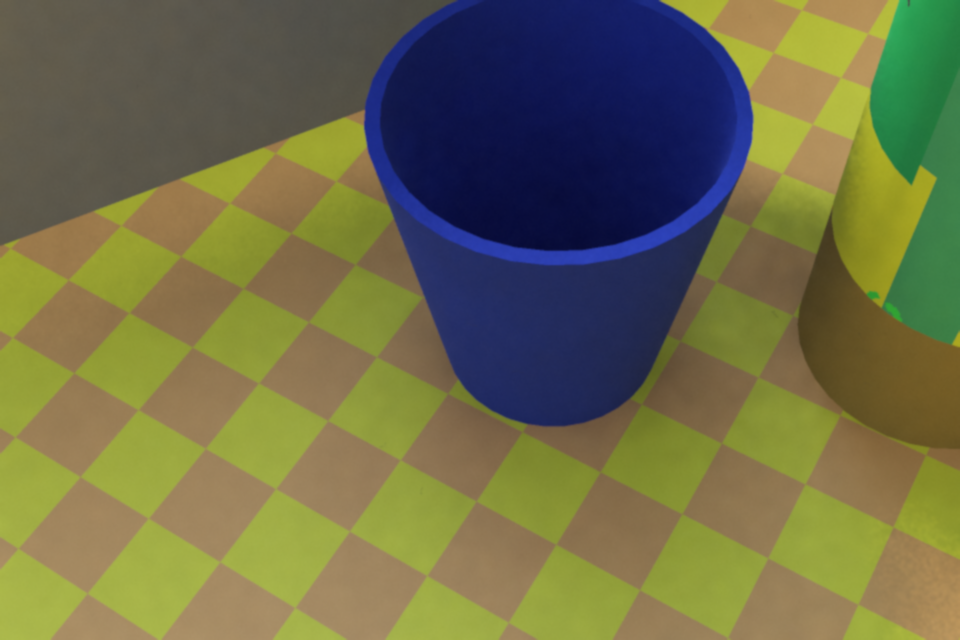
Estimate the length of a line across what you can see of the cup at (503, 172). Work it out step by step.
Actual size ≈ 7.0 cm
Edge pixels: (365, 109), (699, 262)
Size in pixels = √((699 − 365)² + (262 − 109)²) = 367 px
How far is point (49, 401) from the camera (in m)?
0.284
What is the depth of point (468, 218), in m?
0.280
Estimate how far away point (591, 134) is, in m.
0.271
